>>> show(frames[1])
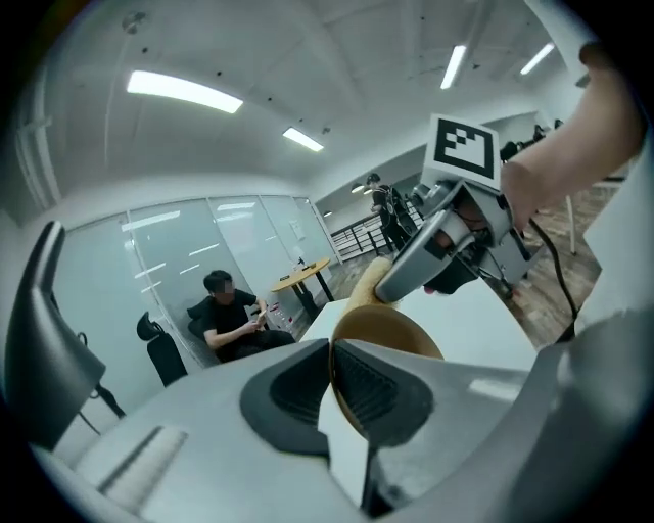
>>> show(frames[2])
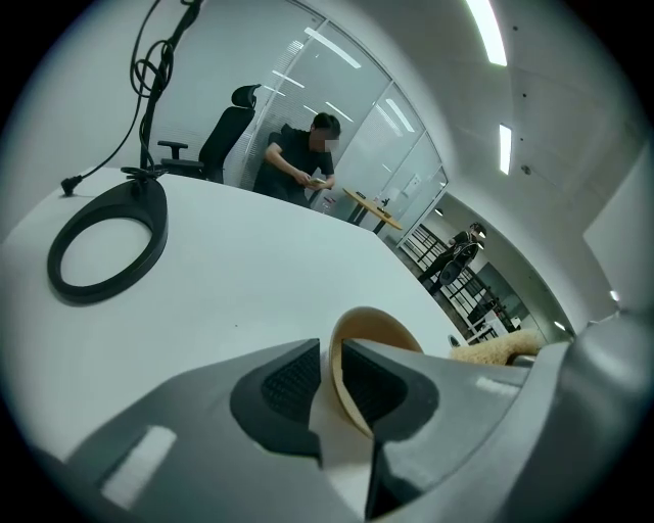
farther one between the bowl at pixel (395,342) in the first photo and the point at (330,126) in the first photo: The point at (330,126) in the first photo.
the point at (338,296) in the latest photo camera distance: 0.22 m.
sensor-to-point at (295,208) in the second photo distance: 0.39 m.
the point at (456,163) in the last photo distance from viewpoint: 2.58 m.
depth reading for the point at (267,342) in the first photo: 1.10 m.
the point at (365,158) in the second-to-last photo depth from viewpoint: 3.40 m.
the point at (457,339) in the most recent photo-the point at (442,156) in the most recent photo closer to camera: The point at (457,339) in the most recent photo.
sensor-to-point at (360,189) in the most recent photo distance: 2.23 m.
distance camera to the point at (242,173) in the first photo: 2.43 m.
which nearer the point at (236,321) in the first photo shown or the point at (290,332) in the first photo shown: The point at (236,321) in the first photo shown.
